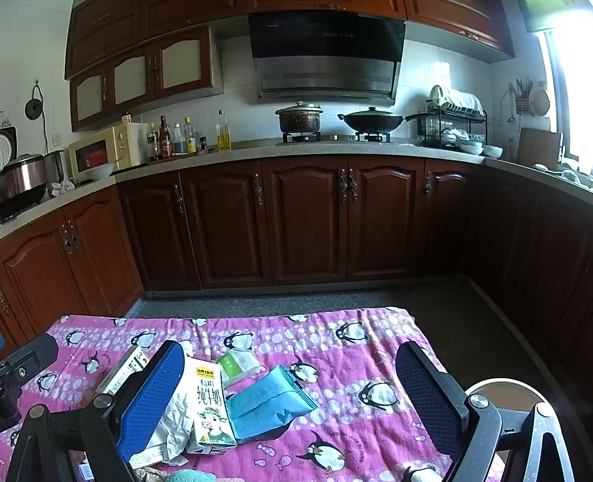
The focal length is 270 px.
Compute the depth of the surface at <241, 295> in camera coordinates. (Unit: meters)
1.45 meters.
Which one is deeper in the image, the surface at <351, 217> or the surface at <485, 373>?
The surface at <351, 217>.
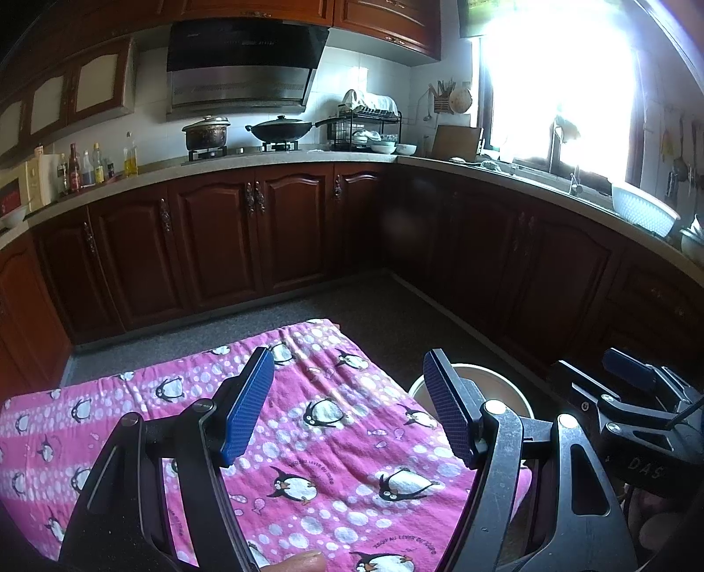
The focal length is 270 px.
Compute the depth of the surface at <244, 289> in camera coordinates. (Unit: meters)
1.32 meters.
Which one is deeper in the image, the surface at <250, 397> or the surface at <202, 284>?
The surface at <202, 284>.
